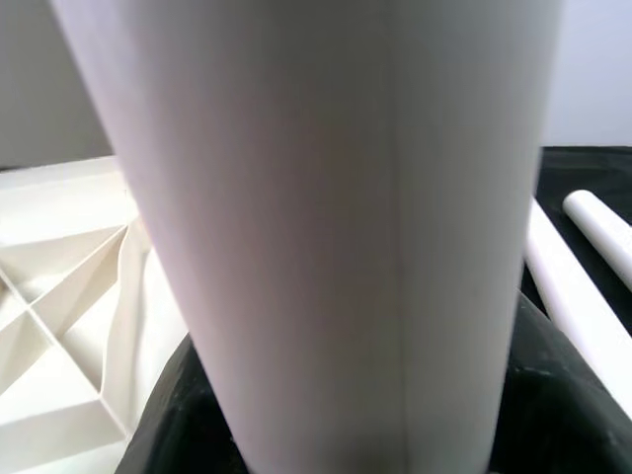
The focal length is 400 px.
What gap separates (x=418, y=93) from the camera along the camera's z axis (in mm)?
41

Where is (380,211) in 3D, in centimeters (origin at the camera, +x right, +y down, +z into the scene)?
(0.7, -0.2, 4.6)

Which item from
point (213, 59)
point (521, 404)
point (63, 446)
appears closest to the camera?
point (213, 59)

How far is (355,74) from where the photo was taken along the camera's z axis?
0.040 meters

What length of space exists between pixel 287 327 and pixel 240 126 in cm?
2.6

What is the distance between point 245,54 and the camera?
39 mm

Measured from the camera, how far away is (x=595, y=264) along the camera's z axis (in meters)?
0.327

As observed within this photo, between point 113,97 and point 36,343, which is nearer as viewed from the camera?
point 113,97

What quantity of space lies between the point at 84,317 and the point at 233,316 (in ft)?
0.750

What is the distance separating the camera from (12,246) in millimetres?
285

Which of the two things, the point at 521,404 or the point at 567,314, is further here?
the point at 567,314

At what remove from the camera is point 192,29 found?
0.039 m

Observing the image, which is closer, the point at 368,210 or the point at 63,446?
the point at 368,210

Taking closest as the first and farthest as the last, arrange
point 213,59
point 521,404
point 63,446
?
1. point 213,59
2. point 521,404
3. point 63,446

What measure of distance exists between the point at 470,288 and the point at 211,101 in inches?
1.56

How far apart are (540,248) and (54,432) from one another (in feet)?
1.097

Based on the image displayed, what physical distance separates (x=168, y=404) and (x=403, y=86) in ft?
0.179

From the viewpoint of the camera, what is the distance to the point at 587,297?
256 millimetres

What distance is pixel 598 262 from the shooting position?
1.080 ft

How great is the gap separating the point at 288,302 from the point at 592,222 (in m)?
0.389

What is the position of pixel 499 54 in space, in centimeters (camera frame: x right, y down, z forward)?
(1.9, -1.9, 4.2)

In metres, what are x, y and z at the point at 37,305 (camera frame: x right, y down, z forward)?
(-0.171, 0.045, 0.242)

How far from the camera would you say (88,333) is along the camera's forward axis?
22.8cm
